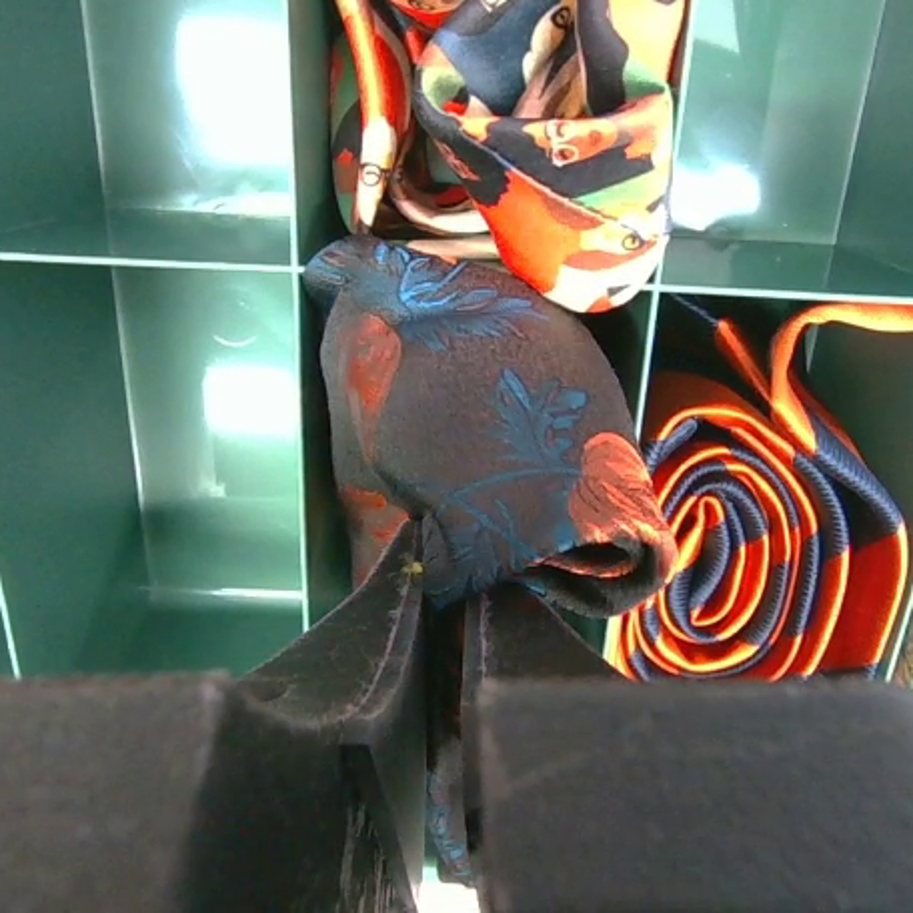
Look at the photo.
From fingertips to the necktie near (527, 61), what's the distance? I need it in m. Round it.
=> 0.08m.
What's the distance between the gripper's fingertips and the green plastic divided tray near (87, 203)? I need it in m. Round it.
=> 0.12m.
